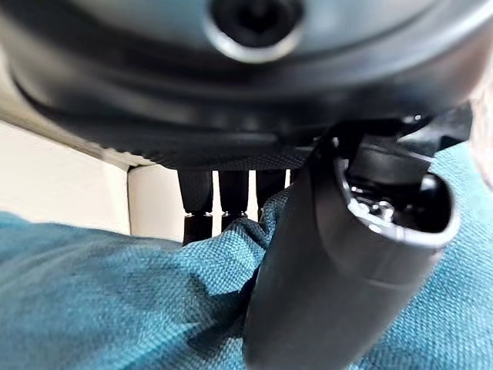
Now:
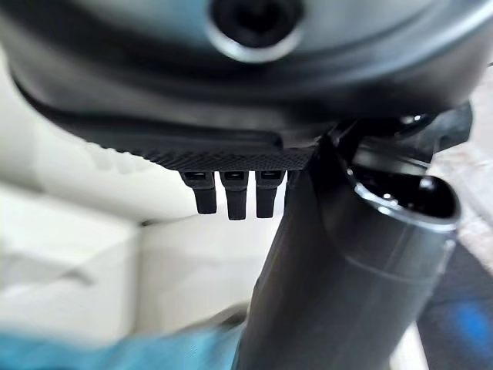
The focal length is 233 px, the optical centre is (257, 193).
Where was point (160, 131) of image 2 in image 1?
on the gripper
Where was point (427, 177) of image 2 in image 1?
on the gripper
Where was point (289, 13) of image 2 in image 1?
on the gripper
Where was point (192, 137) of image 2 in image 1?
on the gripper
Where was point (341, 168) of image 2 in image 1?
on the gripper
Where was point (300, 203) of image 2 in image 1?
on the gripper
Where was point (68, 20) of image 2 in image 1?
on the gripper
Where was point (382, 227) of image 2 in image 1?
on the gripper
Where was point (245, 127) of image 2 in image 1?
on the gripper
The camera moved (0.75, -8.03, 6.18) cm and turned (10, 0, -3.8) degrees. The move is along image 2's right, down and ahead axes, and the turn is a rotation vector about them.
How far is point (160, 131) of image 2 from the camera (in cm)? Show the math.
In image 1: it moves with the camera, so can't triangulate
Depth: about 6.1 cm
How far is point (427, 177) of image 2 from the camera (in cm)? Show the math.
In image 1: it moves with the camera, so can't triangulate
Depth: about 5.6 cm
